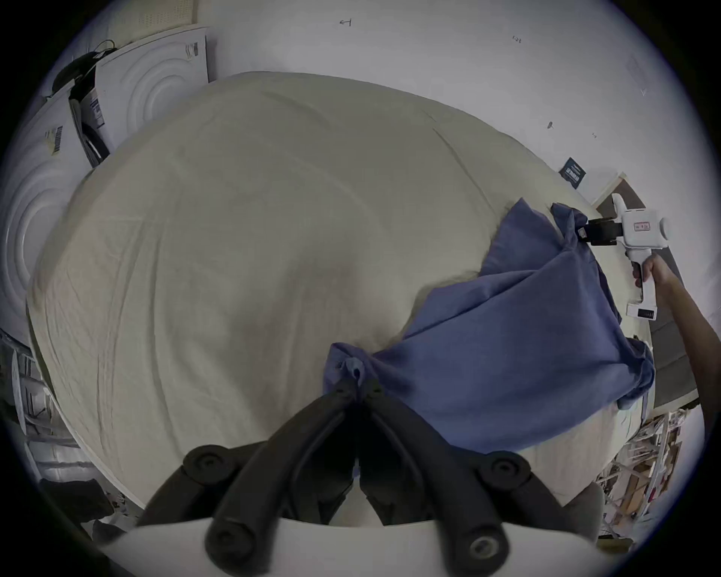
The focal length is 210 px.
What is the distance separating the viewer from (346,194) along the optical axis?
192mm

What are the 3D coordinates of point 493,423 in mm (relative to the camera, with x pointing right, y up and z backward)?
(109, -111, -130)

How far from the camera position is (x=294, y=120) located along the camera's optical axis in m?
0.257

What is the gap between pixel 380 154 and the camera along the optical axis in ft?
0.783

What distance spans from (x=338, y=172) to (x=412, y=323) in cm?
17.1

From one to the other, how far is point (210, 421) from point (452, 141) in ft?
1.716

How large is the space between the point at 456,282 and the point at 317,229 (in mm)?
125

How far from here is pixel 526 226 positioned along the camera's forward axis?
0.766 feet

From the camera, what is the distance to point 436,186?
22.9cm

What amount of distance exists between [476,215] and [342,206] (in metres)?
0.160

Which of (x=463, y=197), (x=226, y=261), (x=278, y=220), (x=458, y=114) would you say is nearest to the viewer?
(x=226, y=261)

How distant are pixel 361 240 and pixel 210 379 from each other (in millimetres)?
153

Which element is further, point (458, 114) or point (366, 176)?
point (458, 114)

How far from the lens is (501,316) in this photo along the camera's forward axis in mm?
161

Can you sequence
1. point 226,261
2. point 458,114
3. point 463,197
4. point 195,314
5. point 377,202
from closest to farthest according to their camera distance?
1. point 195,314
2. point 226,261
3. point 377,202
4. point 463,197
5. point 458,114

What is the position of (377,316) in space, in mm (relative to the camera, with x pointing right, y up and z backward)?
(11, -19, -146)

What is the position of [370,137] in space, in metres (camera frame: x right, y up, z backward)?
(0.013, 0.221, -0.260)

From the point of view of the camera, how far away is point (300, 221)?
0.553 ft

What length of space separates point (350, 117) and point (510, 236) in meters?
0.317

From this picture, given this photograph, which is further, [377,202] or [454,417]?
[377,202]

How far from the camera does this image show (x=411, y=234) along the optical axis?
18.5 centimetres

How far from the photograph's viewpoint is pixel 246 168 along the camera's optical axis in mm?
190

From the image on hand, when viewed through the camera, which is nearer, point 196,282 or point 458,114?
point 196,282
